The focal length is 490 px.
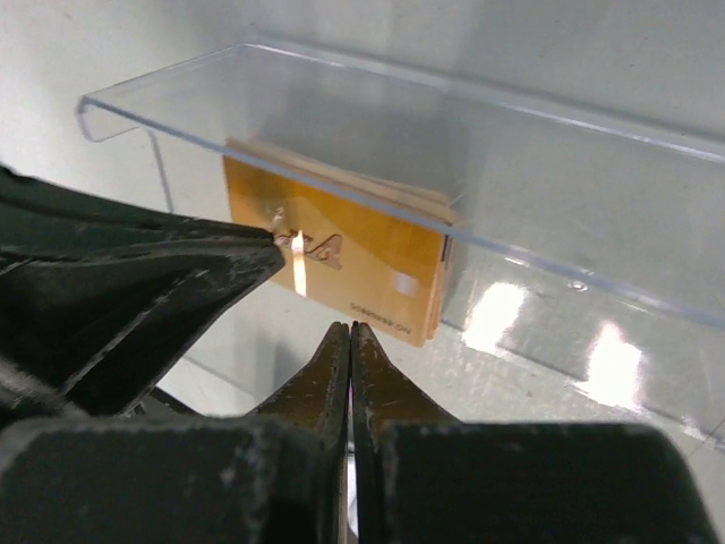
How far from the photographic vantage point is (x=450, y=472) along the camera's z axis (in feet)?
0.106

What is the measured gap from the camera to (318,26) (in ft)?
0.479

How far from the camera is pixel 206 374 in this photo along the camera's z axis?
331mm

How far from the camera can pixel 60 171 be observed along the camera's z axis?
0.274 metres

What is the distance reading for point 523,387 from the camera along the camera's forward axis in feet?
0.615

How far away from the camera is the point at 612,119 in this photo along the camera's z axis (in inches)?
4.77

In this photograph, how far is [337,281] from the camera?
0.588 feet

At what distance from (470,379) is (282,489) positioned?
17.8 cm

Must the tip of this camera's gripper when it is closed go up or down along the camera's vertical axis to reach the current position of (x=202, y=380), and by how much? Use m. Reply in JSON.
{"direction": "down", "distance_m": 0.059}

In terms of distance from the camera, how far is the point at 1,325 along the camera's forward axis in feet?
0.370

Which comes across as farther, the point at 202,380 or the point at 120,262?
the point at 202,380

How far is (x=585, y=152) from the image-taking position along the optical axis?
12.9cm

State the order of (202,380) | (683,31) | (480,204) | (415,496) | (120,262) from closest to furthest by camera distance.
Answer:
1. (415,496)
2. (683,31)
3. (120,262)
4. (480,204)
5. (202,380)

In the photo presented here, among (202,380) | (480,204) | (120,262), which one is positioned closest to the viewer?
(120,262)

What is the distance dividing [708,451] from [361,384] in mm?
139

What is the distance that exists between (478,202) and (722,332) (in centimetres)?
7.7

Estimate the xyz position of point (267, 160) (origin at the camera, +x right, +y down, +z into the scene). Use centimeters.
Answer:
(-3.2, -3.8, 16.5)

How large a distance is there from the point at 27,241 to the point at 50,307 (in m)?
0.024

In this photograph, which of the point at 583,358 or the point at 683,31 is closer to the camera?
the point at 683,31

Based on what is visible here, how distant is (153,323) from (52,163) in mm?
188

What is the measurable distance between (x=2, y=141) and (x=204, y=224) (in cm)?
22.5

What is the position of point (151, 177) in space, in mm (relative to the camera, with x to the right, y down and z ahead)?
(-102, -46, 233)

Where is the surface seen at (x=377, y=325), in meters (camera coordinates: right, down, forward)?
(0.006, 0.020, 0.182)

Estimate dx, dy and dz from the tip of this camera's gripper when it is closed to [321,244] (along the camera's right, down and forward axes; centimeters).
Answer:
(-1.1, -2.7, 2.2)

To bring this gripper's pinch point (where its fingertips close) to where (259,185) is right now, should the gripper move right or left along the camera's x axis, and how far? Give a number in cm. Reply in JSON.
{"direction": "left", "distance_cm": 3.2}

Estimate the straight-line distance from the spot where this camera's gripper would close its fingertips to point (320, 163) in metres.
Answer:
0.061

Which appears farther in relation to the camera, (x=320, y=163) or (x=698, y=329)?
(x=320, y=163)
